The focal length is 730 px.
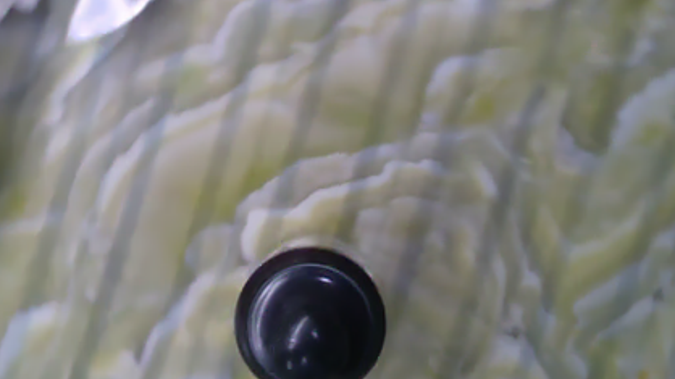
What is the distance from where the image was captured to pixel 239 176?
412 mm

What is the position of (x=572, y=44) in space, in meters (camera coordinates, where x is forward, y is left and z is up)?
(0.416, -0.130, 0.080)

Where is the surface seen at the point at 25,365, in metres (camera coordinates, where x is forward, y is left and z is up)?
(0.410, 0.179, -0.101)

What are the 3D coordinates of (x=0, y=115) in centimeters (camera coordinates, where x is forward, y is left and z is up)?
(40.9, 19.1, 4.2)

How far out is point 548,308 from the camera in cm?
41.6

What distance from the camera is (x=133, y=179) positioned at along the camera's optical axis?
0.411 metres

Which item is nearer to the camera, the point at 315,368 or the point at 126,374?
the point at 315,368

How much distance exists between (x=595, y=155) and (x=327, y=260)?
0.189 m

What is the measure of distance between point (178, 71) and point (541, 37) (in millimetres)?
204

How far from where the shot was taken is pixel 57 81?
0.409 meters

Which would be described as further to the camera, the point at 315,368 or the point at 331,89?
the point at 331,89

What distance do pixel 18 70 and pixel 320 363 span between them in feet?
0.833

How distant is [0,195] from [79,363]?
0.348 feet

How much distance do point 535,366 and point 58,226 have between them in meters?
0.282

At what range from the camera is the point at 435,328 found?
0.415m

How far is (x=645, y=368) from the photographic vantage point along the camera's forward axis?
1.370 ft

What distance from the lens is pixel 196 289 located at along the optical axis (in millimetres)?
412

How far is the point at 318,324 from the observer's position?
285mm

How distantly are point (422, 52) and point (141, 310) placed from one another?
0.216m

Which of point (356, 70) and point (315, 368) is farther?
point (356, 70)

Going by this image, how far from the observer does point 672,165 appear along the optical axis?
417mm
